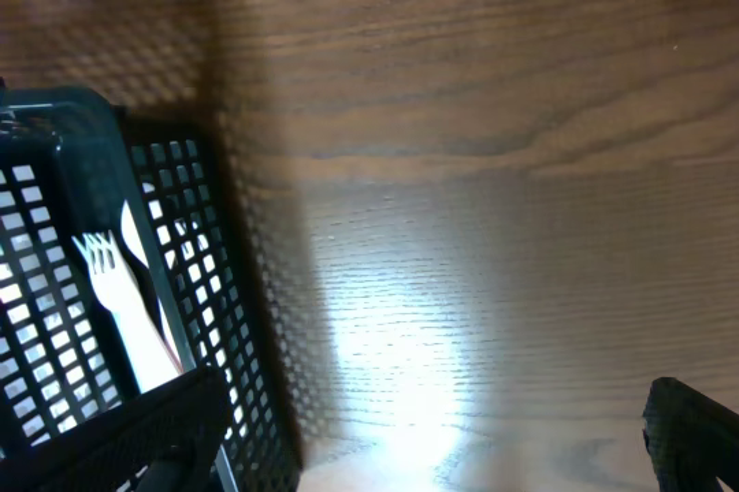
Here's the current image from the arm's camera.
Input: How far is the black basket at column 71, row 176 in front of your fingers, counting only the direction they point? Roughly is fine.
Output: 19cm
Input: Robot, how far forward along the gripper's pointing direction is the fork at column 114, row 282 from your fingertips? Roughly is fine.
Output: 16cm
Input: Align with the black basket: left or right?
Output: left
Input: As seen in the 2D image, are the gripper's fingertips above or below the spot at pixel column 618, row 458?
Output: above
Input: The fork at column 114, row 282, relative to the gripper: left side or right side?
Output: left
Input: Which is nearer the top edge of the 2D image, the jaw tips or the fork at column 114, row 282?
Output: the fork at column 114, row 282
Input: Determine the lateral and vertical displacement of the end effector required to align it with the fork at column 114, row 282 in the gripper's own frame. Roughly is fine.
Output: left: 20cm, down: 6cm
